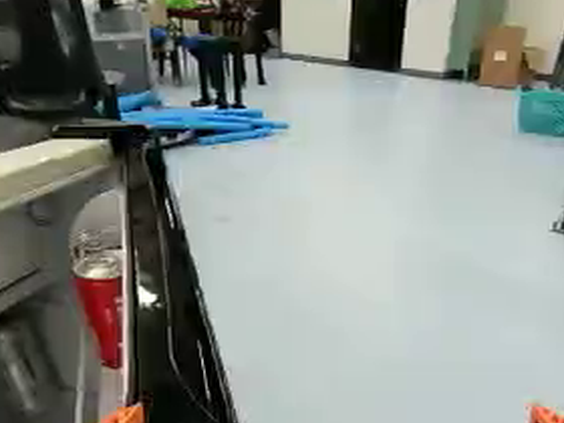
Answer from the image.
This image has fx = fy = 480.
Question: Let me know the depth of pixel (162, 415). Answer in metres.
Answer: It's about 0.164 metres away.

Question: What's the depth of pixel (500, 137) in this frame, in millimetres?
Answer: It's 3976 millimetres away.

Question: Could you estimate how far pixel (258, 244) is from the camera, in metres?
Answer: Estimated at 2.105 metres.

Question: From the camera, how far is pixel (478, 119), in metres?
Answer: Somewhere near 4.531 metres.

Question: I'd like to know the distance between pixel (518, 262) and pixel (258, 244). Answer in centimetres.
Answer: I get 110.8 centimetres.

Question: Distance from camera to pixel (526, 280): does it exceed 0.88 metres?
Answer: yes

